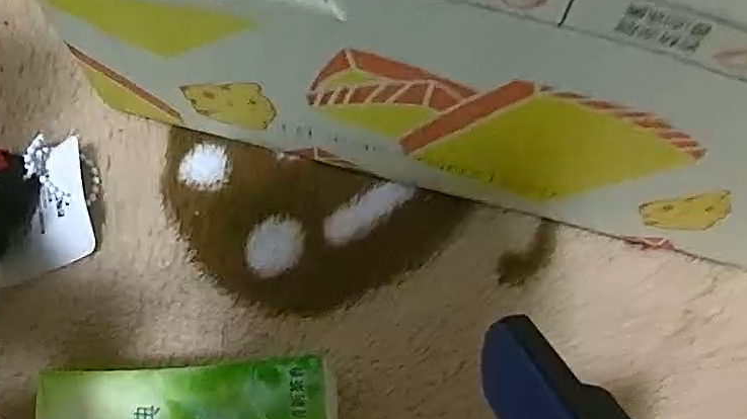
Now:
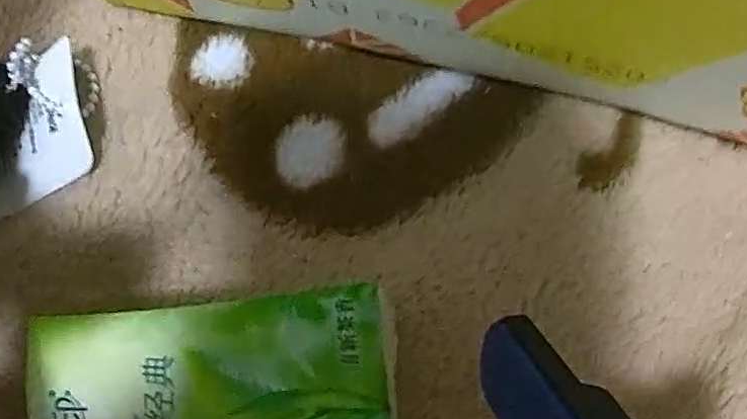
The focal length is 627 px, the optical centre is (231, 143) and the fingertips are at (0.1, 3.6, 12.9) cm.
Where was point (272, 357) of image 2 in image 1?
[237, 410]
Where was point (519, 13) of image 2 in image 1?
[449, 145]
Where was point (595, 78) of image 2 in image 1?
[515, 194]
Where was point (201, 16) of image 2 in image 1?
[189, 126]
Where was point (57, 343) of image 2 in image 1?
[62, 393]
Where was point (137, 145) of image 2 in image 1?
[132, 233]
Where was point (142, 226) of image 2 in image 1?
[135, 301]
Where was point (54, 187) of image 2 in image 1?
[60, 264]
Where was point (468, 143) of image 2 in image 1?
[407, 244]
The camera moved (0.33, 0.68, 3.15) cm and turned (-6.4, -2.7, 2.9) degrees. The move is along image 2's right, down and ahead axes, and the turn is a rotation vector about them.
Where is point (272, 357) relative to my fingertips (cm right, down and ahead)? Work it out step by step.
Same point in image 1: (237, 410)
Lens distortion: too large to triangulate
Estimated depth ~ 10.5 cm
Right of the camera = (x - centre x) * depth / focal length = (272 - 231) * 10.5 / 627 = 0.7 cm
Down from the camera = (y - centre y) * depth / focal length = (357 - 143) * 10.5 / 627 = 3.6 cm
Offset = (right, down, depth) - fingertips = (0.7, 3.6, 10.5) - (0.1, 3.6, 12.9) = (0.6, 0.0, -2.4) cm
Between the fingers? yes
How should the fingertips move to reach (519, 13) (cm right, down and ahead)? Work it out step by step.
Same point in image 1: (449, 145)
Lens distortion: too large to triangulate
Estimated depth ~ 11.1 cm
Right of the camera ~ 5.6 cm
Down from the camera ~ -2.5 cm
Offset = (right, down, depth) - fingertips = (5.6, -2.5, 11.1) - (0.1, 3.6, 12.9) = (5.5, -6.1, -1.8) cm
Between the fingers? no
